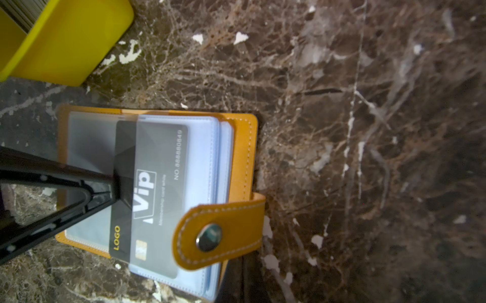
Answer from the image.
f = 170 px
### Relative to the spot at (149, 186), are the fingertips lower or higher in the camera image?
lower

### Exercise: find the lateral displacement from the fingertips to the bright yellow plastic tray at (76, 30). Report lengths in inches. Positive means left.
3.9

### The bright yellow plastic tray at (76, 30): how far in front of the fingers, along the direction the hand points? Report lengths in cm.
6.4

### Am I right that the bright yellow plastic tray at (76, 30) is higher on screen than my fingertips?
yes

